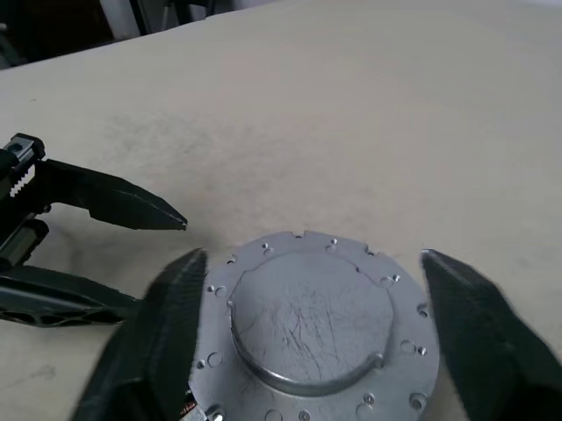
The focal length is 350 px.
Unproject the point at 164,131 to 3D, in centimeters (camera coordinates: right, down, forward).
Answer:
(-9.4, -6.6, 28.8)

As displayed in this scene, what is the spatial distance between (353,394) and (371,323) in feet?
0.066

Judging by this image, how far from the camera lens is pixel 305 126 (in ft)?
0.877

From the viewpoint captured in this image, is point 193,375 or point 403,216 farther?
point 403,216

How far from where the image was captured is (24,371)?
14.0 cm

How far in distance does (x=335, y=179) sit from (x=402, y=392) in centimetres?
13.8

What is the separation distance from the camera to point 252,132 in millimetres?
271

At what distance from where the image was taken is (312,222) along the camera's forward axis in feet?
0.621

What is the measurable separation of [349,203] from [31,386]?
0.167 metres

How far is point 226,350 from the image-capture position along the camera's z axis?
10.7cm

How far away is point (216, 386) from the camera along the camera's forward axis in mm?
99

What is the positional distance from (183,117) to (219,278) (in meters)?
0.218

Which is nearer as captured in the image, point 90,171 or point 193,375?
point 193,375

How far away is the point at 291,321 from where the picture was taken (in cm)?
9.7

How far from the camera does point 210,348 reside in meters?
0.109

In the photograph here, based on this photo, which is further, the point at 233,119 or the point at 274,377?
the point at 233,119

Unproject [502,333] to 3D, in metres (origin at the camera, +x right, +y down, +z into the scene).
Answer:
(0.044, 0.024, 0.067)

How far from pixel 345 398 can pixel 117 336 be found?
2.46 inches

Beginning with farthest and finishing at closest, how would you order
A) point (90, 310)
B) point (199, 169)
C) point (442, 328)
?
point (199, 169), point (90, 310), point (442, 328)

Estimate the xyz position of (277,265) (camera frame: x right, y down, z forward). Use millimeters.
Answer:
(0, 17, 110)

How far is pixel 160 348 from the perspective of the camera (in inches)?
2.53

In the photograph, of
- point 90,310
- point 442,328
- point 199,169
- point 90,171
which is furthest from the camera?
point 199,169
